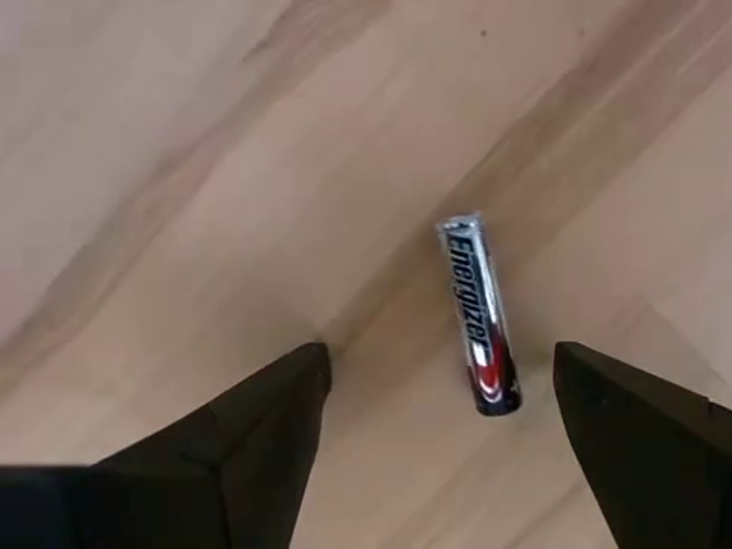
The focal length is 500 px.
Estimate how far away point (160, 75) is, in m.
0.08
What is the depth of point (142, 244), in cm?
8.3
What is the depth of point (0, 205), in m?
0.08
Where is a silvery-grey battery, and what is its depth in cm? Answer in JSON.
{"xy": [494, 380], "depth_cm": 8.8}
